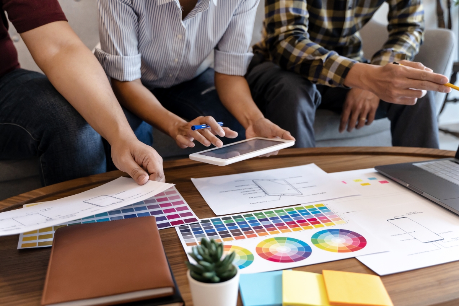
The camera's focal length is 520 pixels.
1. Of the tablet computer and the dark gray trousers, which is a longer way from the camera?
The dark gray trousers.
2. depth from camera for the shirt cuff seen at (x=119, y=65)
Answer in mm. No need to be exact.
Approx. 1104 millimeters.
3. Depth-wise, the paper with phone sketch seen at (x=270, y=188) or the design sketch paper seen at (x=282, y=238): which comes first?
The design sketch paper.
4. Depth to the surface at (x=90, y=15), please. Answer in mm. No need to be exact.
Approx. 1565 millimeters.
